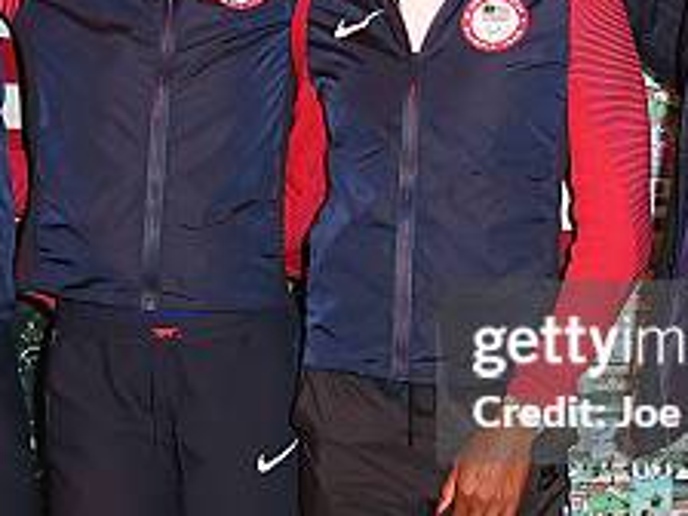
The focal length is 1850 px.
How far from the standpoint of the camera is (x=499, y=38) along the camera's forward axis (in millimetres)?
2524

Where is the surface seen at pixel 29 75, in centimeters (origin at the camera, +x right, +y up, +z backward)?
(-46, 27, -269)

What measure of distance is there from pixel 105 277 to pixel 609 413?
1.21m

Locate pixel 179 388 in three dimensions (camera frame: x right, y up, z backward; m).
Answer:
(-0.23, -0.18, -2.60)

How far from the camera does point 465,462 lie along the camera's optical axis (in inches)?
100

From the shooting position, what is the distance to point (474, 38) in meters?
2.52

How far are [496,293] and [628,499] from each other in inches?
40.7

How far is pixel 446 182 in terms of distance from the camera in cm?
252

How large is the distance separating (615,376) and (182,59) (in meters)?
1.21

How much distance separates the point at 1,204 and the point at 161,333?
0.31 m

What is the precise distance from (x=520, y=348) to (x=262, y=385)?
0.37 meters

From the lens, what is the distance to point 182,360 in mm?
2597

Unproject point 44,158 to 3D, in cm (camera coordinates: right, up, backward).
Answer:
(-43, 14, -266)

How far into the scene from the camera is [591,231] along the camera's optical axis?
2574 mm

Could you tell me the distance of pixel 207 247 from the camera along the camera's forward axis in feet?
8.53

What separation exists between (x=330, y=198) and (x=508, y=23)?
346mm

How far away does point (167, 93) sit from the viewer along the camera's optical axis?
259 centimetres

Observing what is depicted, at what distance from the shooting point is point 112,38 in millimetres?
2613
